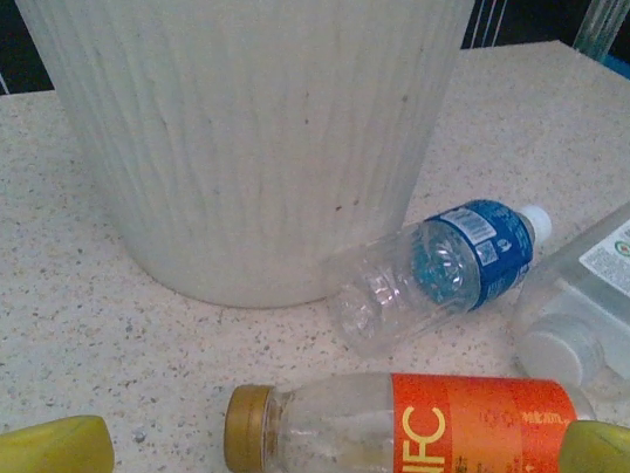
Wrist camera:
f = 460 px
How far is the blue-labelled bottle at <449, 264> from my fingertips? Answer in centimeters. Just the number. 17.8
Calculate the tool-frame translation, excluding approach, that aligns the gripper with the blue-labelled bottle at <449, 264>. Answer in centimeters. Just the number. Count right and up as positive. 6.3, -3.6
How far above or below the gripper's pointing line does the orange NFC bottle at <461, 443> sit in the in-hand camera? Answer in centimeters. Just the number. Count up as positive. -7.1
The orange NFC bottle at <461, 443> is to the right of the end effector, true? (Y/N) Y
